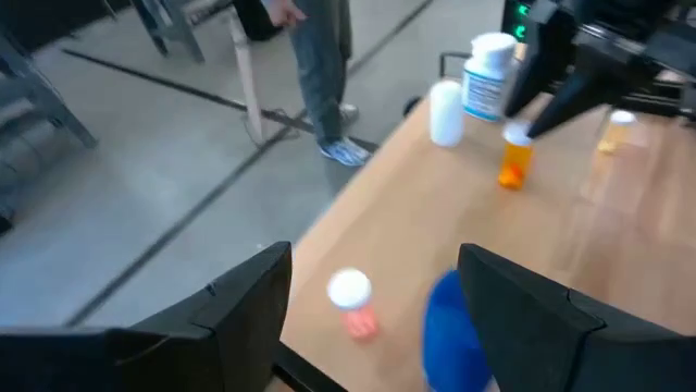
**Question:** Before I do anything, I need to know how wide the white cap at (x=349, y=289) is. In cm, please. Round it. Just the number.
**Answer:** 3

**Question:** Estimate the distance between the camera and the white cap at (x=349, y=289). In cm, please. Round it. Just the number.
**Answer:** 22

